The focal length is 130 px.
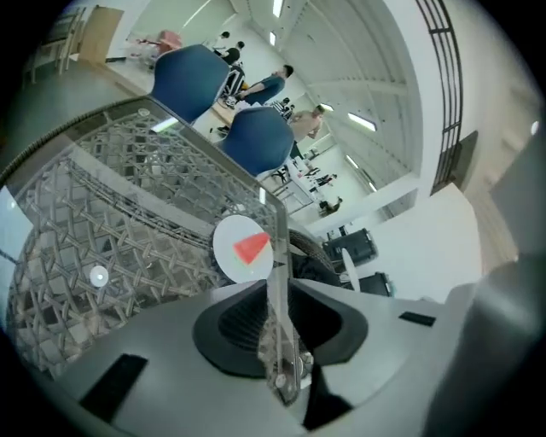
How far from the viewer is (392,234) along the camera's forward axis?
6.922 ft

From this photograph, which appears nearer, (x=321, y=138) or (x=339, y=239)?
(x=339, y=239)

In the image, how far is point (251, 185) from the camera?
41.7cm

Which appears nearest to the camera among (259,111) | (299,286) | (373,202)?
(299,286)

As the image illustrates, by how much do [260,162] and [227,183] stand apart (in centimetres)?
57.9

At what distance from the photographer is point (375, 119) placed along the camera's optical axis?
203.2cm

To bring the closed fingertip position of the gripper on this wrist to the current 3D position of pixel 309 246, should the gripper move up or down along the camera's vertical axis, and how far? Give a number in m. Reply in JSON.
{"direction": "down", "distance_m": 0.095}

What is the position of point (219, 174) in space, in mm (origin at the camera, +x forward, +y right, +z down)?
(325, -148, -117)

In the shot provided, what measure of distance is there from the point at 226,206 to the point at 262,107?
0.765m

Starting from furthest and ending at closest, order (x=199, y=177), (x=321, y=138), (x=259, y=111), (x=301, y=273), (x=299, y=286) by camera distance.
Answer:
(x=321, y=138) → (x=259, y=111) → (x=301, y=273) → (x=199, y=177) → (x=299, y=286)

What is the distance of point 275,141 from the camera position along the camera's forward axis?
0.776 meters

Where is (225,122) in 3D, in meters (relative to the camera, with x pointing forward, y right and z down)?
(1.001, -0.454, -0.887)

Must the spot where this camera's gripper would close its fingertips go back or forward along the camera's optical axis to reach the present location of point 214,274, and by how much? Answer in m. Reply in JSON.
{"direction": "forward", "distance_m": 0.093}

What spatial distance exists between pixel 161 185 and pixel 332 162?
20.799 feet

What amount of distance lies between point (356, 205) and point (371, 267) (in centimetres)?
129.4

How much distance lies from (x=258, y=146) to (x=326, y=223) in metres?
2.109

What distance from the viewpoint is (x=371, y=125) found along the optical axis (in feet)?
6.538

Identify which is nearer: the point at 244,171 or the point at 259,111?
the point at 244,171

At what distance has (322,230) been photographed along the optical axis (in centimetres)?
248.7

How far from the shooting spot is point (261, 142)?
76.8 centimetres

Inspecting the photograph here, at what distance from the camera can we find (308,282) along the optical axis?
3.38 inches

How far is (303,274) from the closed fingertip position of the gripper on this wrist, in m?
0.537

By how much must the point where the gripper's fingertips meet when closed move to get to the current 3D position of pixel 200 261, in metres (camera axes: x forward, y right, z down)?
(0.084, -0.133, 0.021)

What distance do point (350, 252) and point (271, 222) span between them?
7.068 feet

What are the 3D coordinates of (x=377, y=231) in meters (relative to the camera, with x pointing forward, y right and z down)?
(2.340, 2.222, 0.308)

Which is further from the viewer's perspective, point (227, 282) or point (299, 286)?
point (227, 282)

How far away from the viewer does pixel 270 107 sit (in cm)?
68.6
